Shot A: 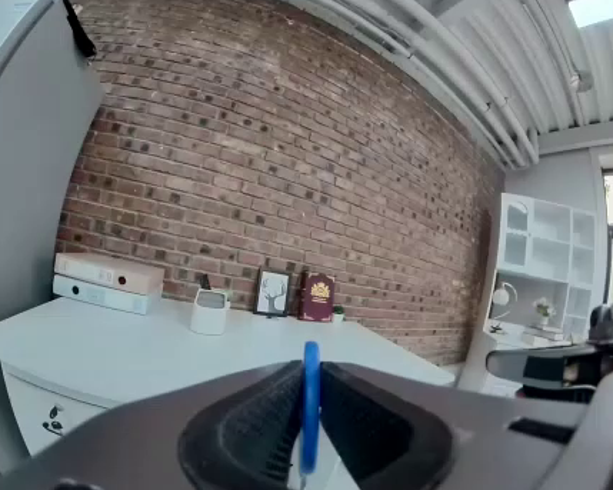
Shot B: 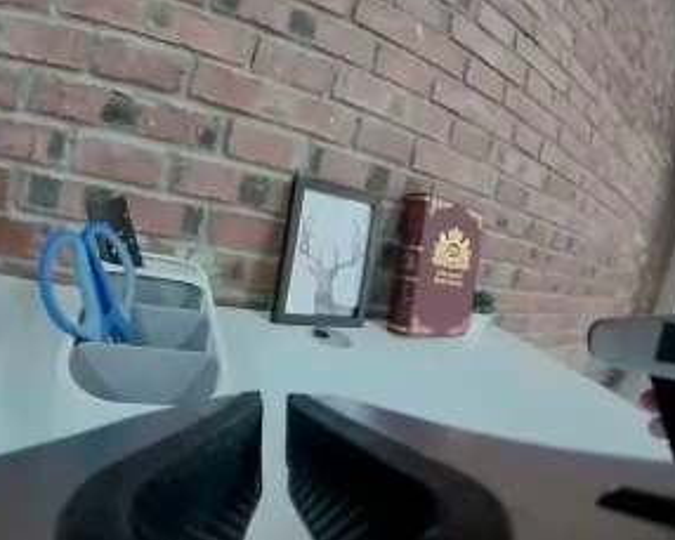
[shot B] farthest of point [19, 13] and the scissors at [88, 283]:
point [19, 13]
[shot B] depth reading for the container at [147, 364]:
193 mm
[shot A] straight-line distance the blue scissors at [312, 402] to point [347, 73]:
1583 mm
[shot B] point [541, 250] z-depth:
887 mm
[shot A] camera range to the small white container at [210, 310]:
573 mm
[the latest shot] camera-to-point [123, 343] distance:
204 mm
